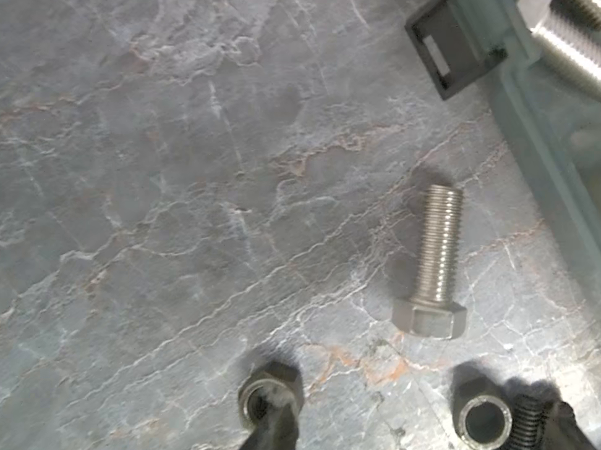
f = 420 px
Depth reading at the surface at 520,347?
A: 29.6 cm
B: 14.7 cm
B
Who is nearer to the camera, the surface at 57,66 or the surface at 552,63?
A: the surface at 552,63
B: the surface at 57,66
A
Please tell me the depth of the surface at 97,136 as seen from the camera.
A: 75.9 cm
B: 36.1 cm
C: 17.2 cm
C
